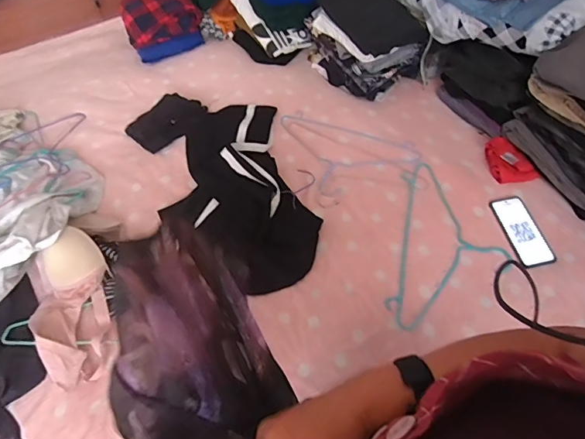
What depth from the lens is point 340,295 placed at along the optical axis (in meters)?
0.929

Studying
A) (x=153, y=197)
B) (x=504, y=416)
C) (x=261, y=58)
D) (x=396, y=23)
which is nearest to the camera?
(x=504, y=416)

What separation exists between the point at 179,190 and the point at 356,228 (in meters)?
0.436

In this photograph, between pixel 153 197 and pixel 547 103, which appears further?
pixel 153 197

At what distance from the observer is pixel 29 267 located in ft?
3.375

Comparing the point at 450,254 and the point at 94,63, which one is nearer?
the point at 450,254

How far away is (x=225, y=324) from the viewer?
1.545 feet

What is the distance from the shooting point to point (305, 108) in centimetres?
123.7

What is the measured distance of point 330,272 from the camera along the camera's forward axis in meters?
0.954

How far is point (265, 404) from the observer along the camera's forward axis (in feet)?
1.417

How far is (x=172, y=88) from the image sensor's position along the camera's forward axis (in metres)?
1.336

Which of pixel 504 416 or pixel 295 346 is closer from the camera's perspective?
pixel 504 416

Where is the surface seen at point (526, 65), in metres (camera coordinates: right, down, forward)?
(0.535, -0.351, 0.952)

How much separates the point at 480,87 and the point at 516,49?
0.157 meters

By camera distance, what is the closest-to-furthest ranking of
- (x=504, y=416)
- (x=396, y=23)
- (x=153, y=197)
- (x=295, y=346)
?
(x=504, y=416) < (x=295, y=346) < (x=153, y=197) < (x=396, y=23)

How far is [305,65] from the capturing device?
53.09 inches

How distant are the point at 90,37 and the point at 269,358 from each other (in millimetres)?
1628

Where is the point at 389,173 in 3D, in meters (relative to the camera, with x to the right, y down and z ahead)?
(0.244, -0.118, 1.091)

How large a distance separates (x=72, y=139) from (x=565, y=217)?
127.2 cm

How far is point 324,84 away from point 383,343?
0.778m

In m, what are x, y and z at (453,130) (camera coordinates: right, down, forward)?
(0.448, -0.247, 1.185)

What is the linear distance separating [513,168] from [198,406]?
2.895 ft

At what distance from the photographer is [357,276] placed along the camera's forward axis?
943mm
